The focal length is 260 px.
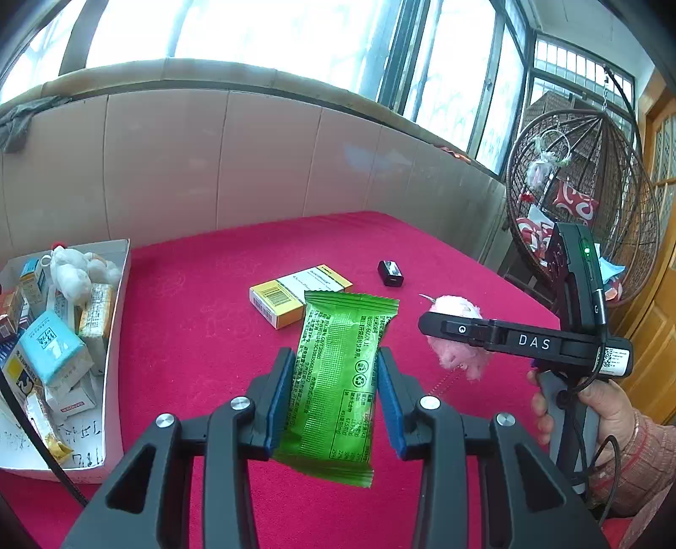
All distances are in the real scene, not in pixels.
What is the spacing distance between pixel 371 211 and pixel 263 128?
0.40m

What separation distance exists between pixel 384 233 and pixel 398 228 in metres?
0.07

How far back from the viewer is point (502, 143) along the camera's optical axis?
1.63m

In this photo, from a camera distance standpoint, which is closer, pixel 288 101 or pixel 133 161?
pixel 133 161

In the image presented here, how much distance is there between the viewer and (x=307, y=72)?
0.56 m

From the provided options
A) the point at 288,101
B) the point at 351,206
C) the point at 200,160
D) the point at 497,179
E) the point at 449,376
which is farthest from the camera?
the point at 497,179

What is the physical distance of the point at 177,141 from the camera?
11.68 inches

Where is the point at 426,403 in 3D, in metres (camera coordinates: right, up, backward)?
(0.031, -0.040, -0.078)

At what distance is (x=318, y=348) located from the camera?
4.64 inches

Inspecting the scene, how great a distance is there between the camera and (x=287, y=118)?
1.314 feet

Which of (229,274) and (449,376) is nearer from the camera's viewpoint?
(449,376)

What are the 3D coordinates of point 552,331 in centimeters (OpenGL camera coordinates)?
(13.0, -2.7, -11.3)

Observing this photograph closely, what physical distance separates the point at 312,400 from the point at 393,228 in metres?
0.57

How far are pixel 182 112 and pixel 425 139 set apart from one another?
789 millimetres

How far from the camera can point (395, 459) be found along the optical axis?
17.2cm

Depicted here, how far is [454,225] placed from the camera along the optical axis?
49.88 inches

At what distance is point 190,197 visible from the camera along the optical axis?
0.36m

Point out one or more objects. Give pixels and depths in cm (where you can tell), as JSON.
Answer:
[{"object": "hanging wicker chair", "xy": [583, 203]}, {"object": "plush toy", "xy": [459, 353], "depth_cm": 18.1}, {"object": "white box", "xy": [114, 338], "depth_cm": 16.4}, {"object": "green snack packet", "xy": [338, 380], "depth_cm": 10.8}]
